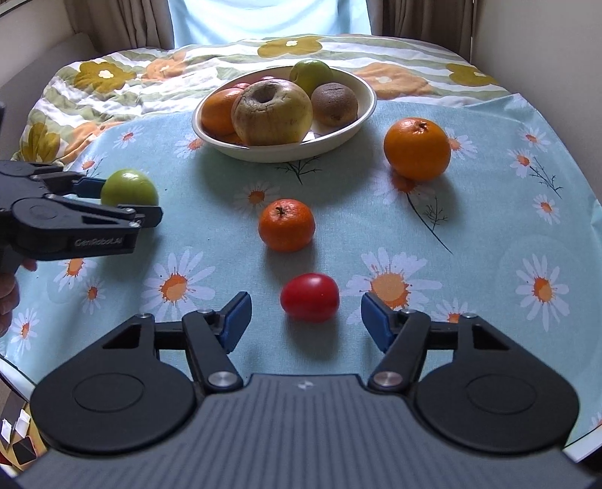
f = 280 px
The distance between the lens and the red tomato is 15.6 cm.
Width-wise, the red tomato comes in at 3.5 cm.
